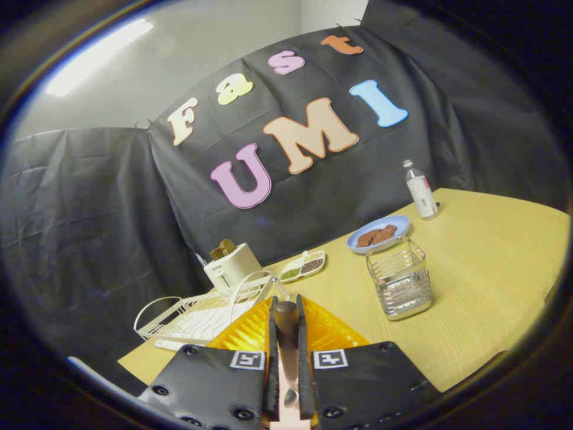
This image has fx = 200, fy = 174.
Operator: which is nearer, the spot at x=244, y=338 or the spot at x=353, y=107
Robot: spot at x=244, y=338
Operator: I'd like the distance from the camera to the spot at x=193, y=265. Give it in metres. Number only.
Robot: 1.097
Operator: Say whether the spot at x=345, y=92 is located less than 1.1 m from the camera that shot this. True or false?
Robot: True
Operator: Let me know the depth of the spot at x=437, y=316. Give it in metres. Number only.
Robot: 0.165
